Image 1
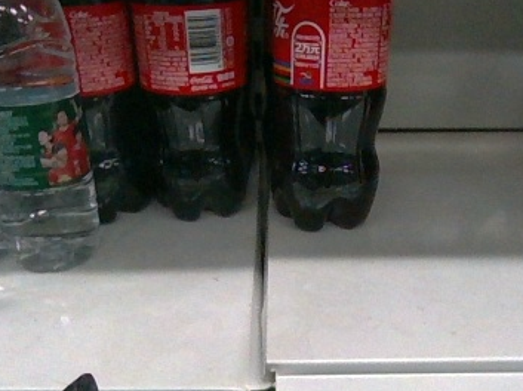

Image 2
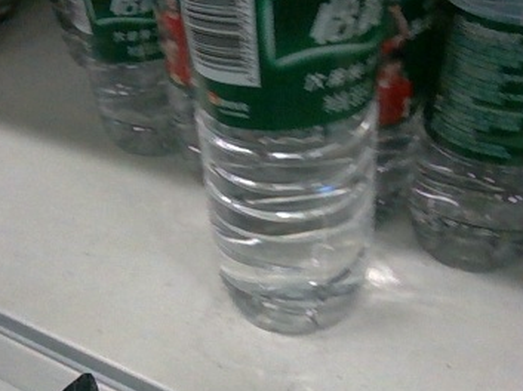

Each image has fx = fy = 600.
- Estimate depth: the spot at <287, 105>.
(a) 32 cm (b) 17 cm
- (b)
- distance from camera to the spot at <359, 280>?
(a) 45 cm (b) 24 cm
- (b)
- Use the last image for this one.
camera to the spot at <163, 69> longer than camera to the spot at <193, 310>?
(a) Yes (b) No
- (a)
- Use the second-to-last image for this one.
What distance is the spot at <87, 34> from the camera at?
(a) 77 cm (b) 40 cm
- (b)
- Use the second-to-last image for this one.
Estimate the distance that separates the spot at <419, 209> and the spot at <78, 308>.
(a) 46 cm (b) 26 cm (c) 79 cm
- (b)
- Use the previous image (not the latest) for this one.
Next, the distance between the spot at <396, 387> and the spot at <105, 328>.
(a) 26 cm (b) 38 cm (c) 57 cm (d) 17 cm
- (d)
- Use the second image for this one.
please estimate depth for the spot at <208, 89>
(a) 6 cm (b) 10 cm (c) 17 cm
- (c)
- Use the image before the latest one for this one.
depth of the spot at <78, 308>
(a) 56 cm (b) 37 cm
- (b)
